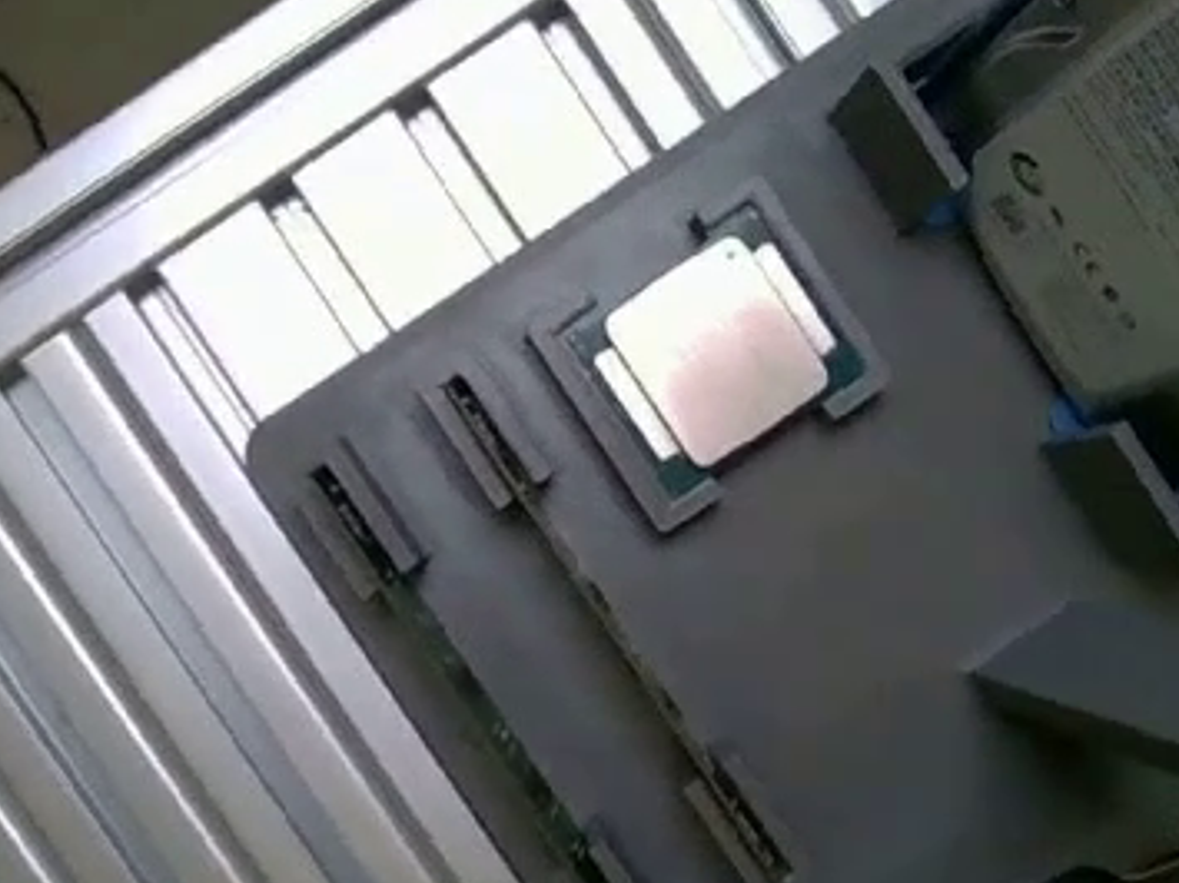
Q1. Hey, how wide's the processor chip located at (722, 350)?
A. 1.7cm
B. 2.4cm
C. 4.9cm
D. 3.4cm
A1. C

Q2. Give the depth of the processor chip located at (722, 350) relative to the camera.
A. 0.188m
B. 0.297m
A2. B

